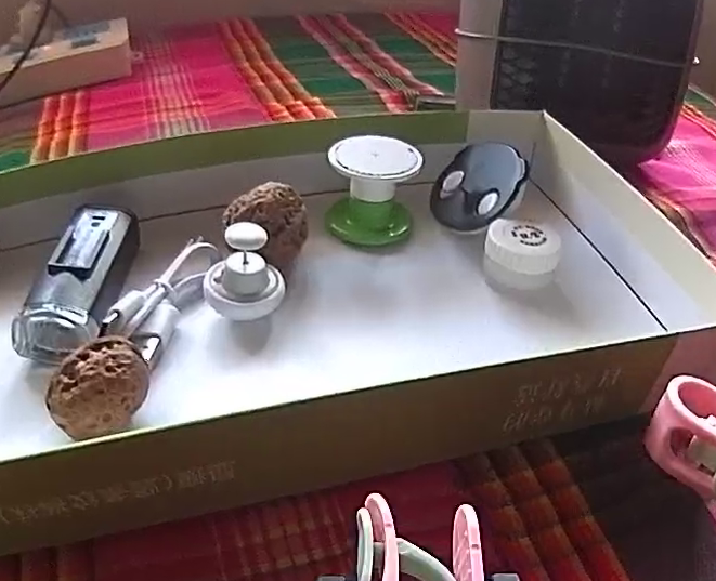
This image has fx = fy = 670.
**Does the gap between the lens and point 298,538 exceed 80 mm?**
Yes

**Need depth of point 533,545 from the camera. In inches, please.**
Looks like 6.1 in.

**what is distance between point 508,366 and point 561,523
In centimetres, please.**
That's roughly 4.6 cm.

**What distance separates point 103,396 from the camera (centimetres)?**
Estimated at 16.1 cm.

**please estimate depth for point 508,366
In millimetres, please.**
Approximately 155 mm.

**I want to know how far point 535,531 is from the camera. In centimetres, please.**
Around 15.8 cm.

